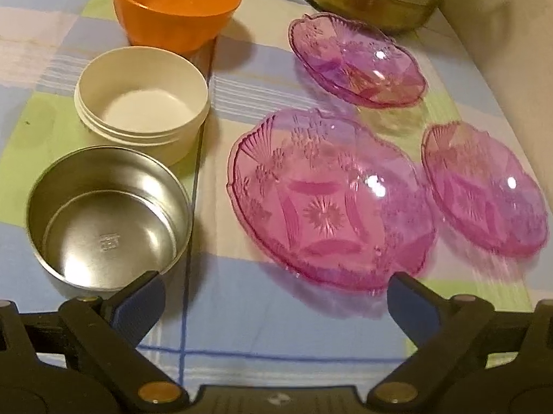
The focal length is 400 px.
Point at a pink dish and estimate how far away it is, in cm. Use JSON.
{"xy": [329, 199], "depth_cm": 35.9}
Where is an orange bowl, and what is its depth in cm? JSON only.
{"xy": [152, 14], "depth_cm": 35.3}
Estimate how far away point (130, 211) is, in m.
0.296
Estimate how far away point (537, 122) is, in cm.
51.7
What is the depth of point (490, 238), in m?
0.388
